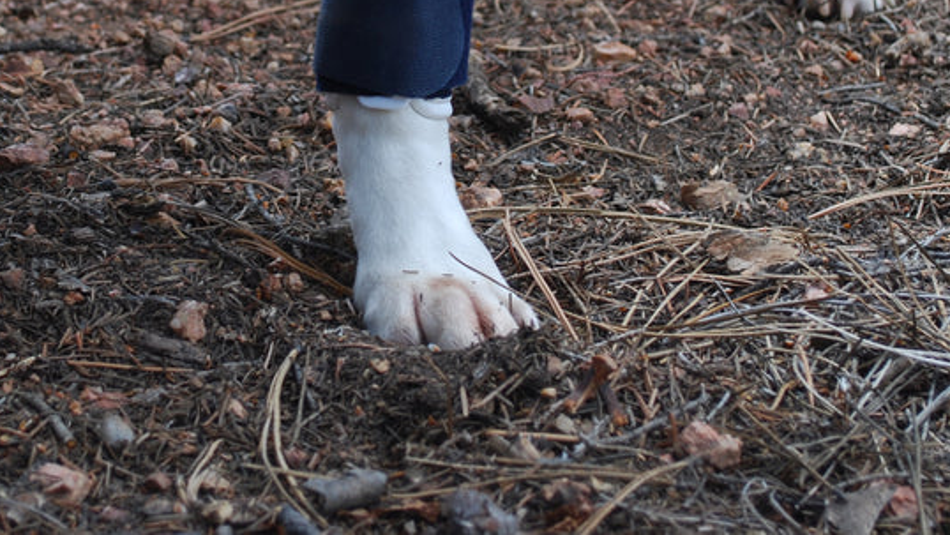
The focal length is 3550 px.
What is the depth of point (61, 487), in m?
1.16
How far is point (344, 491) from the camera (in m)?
1.16
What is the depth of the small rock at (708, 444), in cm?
117.5
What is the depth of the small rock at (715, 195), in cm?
134.4
